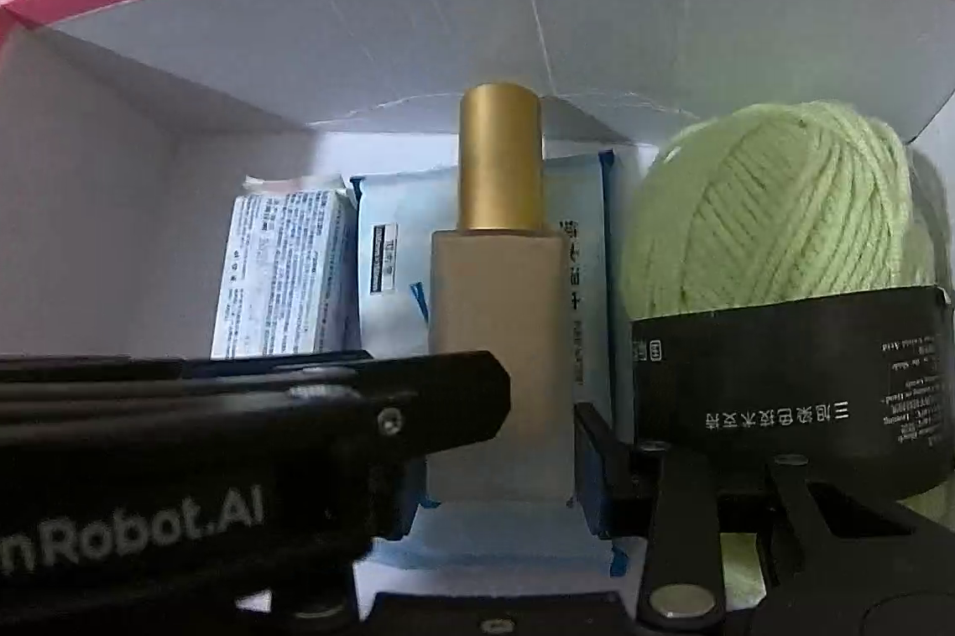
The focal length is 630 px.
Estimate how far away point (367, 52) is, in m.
0.154
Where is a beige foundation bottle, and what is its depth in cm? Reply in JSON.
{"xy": [497, 272], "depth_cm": 12.9}
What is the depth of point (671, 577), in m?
0.060
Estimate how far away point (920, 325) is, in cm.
9.5
